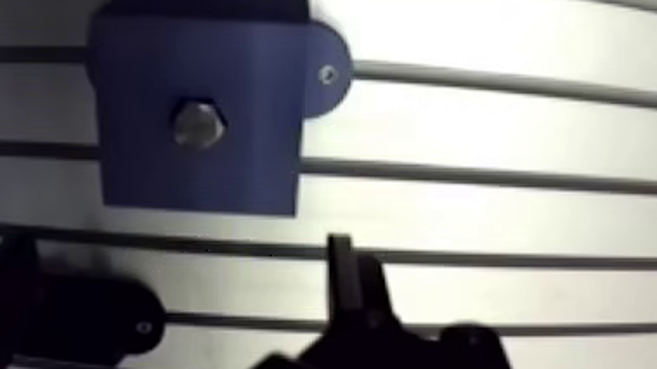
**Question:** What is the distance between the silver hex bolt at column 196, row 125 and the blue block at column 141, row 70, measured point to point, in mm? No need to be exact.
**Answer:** 27 mm

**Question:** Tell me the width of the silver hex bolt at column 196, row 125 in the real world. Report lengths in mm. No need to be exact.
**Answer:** 18 mm

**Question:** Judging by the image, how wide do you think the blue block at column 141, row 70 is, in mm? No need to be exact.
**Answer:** 73 mm

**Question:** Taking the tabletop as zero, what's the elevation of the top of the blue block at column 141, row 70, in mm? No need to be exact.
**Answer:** 71 mm

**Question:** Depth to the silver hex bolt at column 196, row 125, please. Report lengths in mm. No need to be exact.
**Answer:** 227 mm

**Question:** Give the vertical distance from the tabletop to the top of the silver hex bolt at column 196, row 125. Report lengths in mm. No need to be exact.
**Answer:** 75 mm

